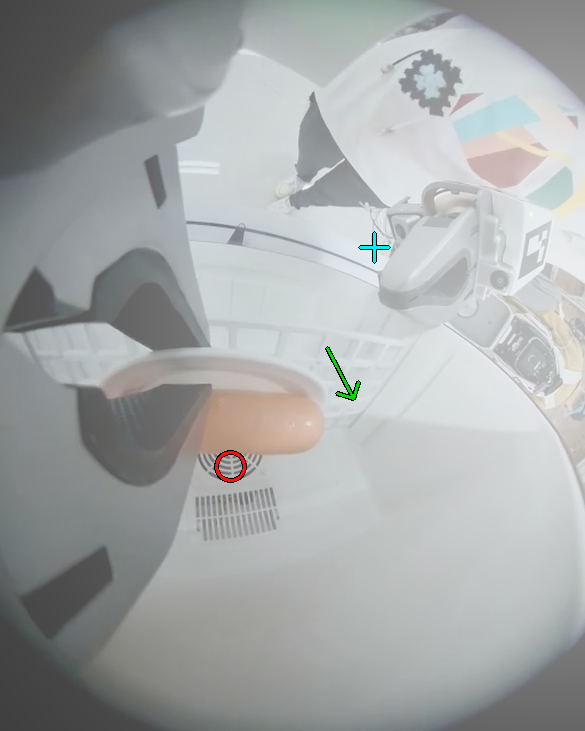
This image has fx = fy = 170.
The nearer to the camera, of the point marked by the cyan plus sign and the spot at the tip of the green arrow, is the spot at the tip of the green arrow.
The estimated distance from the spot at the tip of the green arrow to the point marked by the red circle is 17 centimetres.
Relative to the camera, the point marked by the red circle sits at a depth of 18 centimetres.
